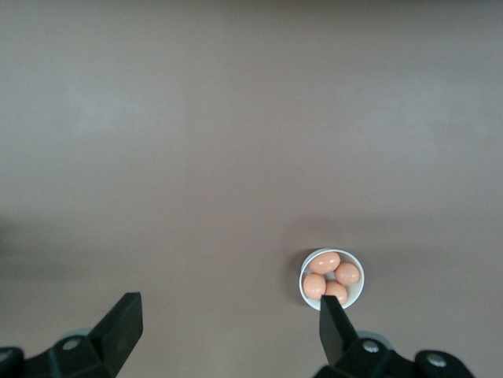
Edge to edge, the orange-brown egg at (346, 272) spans 4 cm.
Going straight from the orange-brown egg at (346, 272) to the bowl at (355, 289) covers 4 cm.
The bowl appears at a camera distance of 57 cm.
